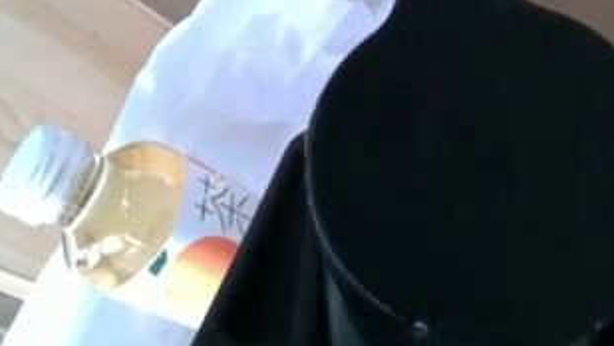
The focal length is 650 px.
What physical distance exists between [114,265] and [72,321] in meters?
0.10

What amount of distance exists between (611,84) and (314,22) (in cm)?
23.8

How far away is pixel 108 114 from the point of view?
705 mm

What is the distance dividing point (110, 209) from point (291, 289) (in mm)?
200

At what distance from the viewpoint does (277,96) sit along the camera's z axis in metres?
0.32

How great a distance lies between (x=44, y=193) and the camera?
0.26m

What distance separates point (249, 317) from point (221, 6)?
8.86 inches

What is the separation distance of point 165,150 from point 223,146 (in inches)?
1.57

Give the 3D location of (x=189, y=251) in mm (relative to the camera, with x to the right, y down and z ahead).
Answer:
(-48, 33, 275)

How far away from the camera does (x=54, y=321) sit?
35.9 cm

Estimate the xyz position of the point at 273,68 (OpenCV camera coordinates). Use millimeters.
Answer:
(-15, -49, 306)

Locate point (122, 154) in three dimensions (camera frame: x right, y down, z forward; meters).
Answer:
(-0.078, -0.008, 0.286)

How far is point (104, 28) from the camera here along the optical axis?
683mm

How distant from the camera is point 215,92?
12.24 inches

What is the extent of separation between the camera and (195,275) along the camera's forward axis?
0.28 meters

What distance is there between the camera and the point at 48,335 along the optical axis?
0.36 m

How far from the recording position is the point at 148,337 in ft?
1.20
